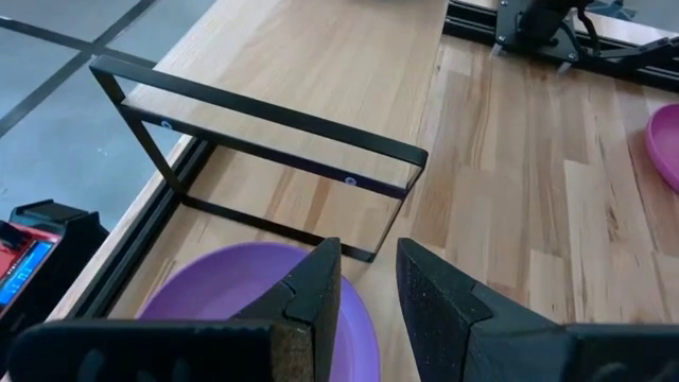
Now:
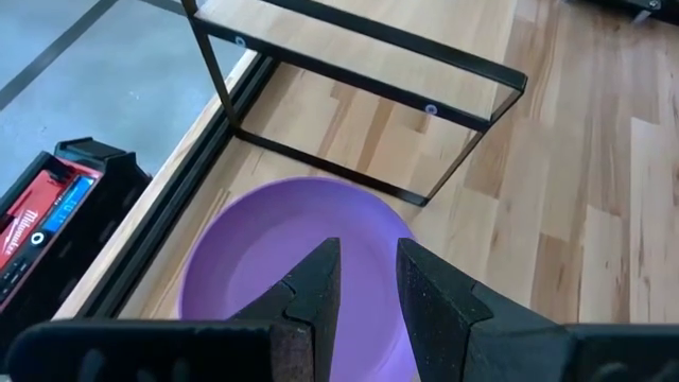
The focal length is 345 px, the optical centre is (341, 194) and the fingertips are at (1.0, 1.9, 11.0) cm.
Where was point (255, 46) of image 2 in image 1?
[181, 128]
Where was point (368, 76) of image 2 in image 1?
[289, 153]
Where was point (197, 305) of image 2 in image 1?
out of view
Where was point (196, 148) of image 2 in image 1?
[140, 219]
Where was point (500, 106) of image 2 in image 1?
[412, 177]
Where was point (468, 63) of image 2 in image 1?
[372, 144]
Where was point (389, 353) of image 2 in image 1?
out of view
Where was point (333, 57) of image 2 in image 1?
[255, 137]
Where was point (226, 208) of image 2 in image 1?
[171, 278]
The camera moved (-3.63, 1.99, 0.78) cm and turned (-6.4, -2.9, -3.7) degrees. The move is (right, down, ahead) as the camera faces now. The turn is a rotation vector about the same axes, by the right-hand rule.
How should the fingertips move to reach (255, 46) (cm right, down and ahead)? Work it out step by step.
In image 1: (181, 128)
Lens distortion: small
Without the rotation = (181, 128) rotated by (6.4, 2.9, 3.7) degrees = (203, 79)
Parallax in x = 203 - 255 = -52 px
Pixels from centre = 203 - 341 = -138 px
Depth = (focal length · move right - pixels from centre · move ahead) / parallax = (345 · (-3.63) - (-138) · 0.78) / (-52) = (-1252.35 - (-107.64)) / (-52) = -1144.71 / (-52) = 22.0 cm
Right of the camera = (x - centre x) · depth / focal length = (255 - 341) · 22.0 / 345 = -5.5 cm
Down from the camera = (y - centre y) · depth / focal length = (46 - 194) · 22.0 / 345 = -9.4 cm
From the fingertips = (right, down, depth) - fingertips = (-5.5, -9.4, 22.0) - (1.0, 1.9, 11.0) = (-6.5, -11.3, 11.0) cm
Would closing now pinch that exact spot? no
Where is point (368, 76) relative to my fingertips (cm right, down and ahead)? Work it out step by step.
In image 1: (289, 153)
Lens distortion: small
Without the rotation = (289, 153) rotated by (6.4, 2.9, 3.7) degrees = (310, 111)
Parallax in x = 310 - 368 = -58 px
Pixels from centre = 310 - 341 = -31 px
Depth = (focal length · move right - pixels from centre · move ahead) / parallax = (345 · (-3.63) - (-31) · 0.78) / (-58) = (-1252.35 - (-24.18)) / (-58) = -1228.17 / (-58) = 21.2 cm
Right of the camera = (x - centre x) · depth / focal length = (368 - 341) · 21.2 / 345 = 1.7 cm
Down from the camera = (y - centre y) · depth / focal length = (76 - 194) · 21.2 / 345 = -7.3 cm
From the fingertips = (right, down, depth) - fingertips = (1.7, -7.3, 21.2) - (1.0, 1.9, 11.0) = (0.7, -9.2, 10.2) cm
Would closing now pinch that exact spot? no
